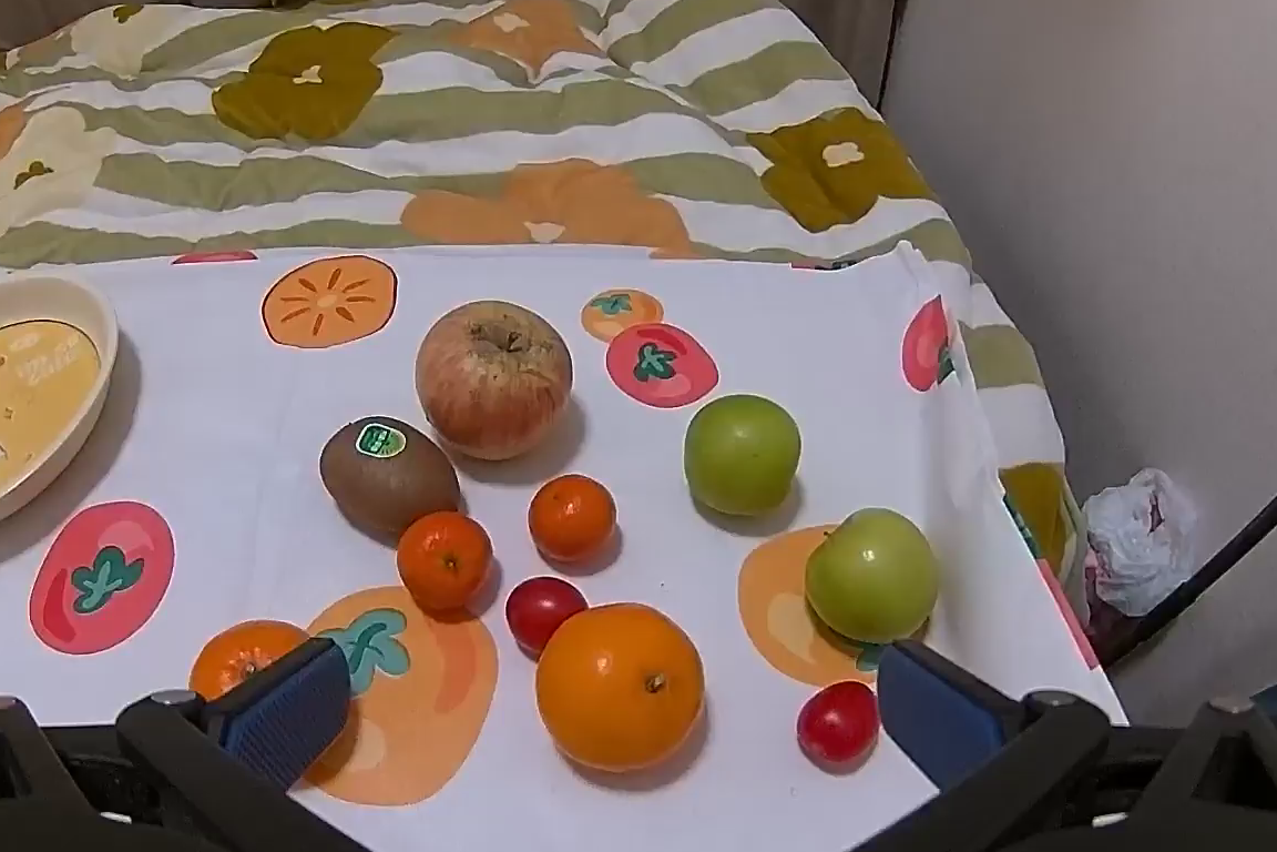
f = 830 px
If the picture were mirrored vertically, on which side of the kiwi would the bigger orange at (x=621, y=677) show up, left or right?
A. right
B. left
A.
In which direction, rightward or leftward from the camera, would a sideways sweep of the kiwi bring it into contact with the bigger orange at (x=621, y=677)?
A. leftward
B. rightward
B.
If the white plastic bag at (x=1137, y=526) were nudged away from the picture's centre line, which way would it travel, right or left?
A. right
B. left
A.
